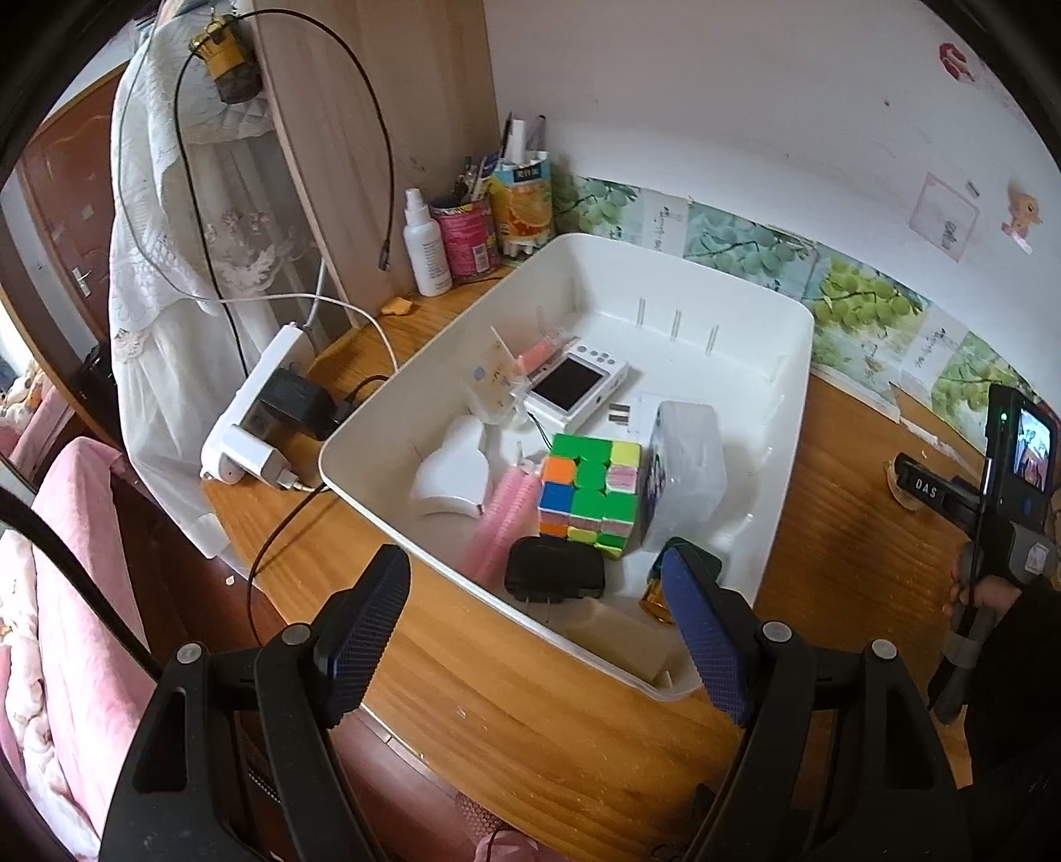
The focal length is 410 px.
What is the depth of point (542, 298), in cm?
36.6
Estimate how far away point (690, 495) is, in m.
0.194
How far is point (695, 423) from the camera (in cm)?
21.0
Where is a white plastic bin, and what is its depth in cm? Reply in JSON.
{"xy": [697, 333], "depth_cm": 35.9}
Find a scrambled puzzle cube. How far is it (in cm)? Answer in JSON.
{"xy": [587, 504], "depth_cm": 22.3}
